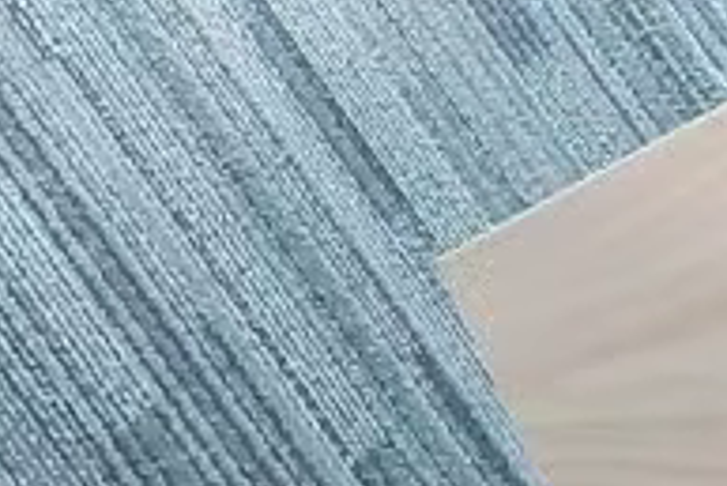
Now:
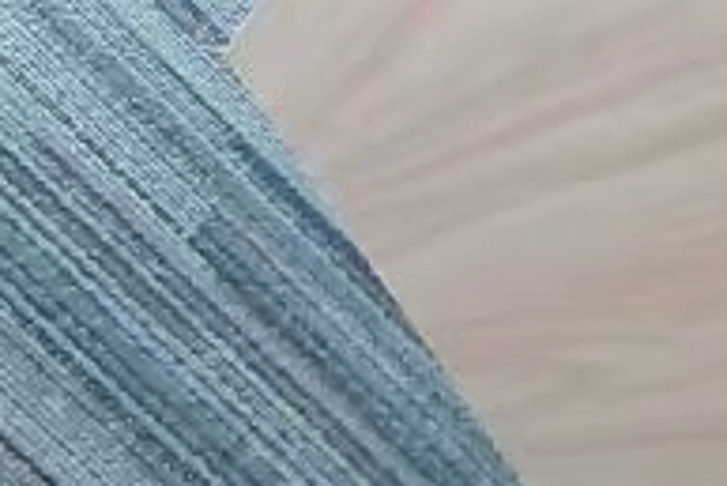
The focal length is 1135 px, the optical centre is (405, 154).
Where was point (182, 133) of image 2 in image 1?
[364, 336]
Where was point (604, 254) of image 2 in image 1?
out of view
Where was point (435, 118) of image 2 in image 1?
out of view
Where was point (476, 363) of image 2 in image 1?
out of view
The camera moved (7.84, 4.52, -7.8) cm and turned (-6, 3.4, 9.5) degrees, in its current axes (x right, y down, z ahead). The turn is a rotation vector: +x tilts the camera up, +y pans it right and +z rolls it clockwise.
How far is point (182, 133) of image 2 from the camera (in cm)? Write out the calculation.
Same point in image 1: (364, 336)
Lens distortion: small
Corrected for the turn = (364, 336) rotated by (6, -3.4, -9.5) degrees = (318, 226)
Shift in x = 318 - 182 = 136 px
Pixels from centre = 318 - 405 = -87 px
Depth = (focal length * move right - pixels from centre * move ahead) / shift = (1135 * 7.84 - (-87) * (-7.8)) / 136 = (8898.4 - 678.6) / 136 = 8219.8 / 136 = 60.4 cm
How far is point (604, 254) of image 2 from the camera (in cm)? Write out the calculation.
Same point in image 1: out of view, so can't triangulate
Estimated depth ≈ 40.8 cm
